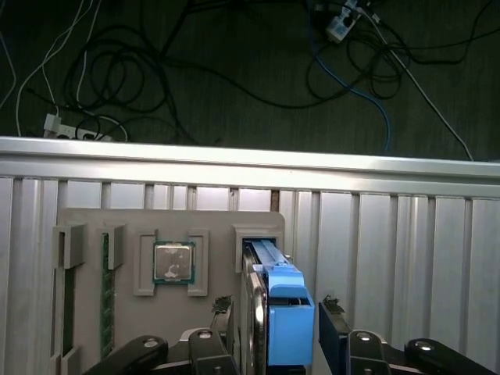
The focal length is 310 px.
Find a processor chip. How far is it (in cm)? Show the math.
Pixel: (173, 265)
Endpoints: (173, 282), (174, 242)
Size in pixels = √((174 − 173)² + (282 − 242)²) = 40 px
Actual size ≈ 3.5 cm
Depth = focal length × actual size ÷ size in pixels = 310 × 3.5 ÷ 40 = 27.1 cm
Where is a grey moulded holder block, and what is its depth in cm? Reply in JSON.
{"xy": [244, 230], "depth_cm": 26.1}
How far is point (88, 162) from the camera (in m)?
0.29
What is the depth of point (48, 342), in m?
0.28
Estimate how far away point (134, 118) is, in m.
1.08
